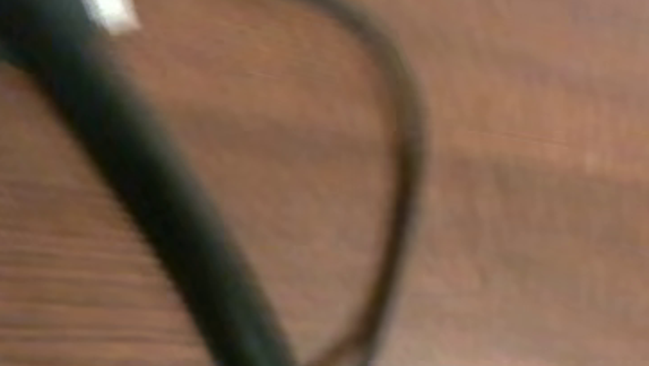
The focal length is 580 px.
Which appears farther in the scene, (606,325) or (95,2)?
(606,325)

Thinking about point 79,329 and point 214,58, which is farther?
point 214,58

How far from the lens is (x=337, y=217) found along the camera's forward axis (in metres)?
0.213

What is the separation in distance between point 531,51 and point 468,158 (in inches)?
2.36

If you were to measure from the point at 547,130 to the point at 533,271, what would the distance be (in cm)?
6.2

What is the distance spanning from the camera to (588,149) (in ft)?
0.863

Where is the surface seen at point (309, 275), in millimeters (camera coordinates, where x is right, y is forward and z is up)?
(-5, 206, -33)

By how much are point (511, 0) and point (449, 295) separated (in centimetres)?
12.9

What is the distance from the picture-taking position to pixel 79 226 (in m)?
0.180

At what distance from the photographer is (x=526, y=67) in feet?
0.831

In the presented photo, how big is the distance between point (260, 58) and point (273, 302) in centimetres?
8.5

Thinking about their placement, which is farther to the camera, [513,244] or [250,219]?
[513,244]

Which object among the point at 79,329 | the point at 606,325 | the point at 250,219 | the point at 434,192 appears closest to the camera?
the point at 79,329

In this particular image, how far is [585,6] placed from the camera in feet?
0.887

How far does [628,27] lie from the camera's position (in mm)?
280

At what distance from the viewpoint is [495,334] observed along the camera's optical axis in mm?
234

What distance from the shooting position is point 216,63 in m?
0.202

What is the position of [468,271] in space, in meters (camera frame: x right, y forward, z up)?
(0.058, 0.232, -0.036)

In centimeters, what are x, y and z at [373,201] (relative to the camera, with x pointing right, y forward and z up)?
(1.9, 21.9, -0.7)

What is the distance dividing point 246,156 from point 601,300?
17.4 centimetres

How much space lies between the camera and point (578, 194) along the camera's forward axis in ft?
0.847

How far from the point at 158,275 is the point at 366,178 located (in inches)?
3.24

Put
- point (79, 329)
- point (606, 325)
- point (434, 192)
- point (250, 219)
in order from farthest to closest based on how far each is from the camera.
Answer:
1. point (606, 325)
2. point (434, 192)
3. point (250, 219)
4. point (79, 329)
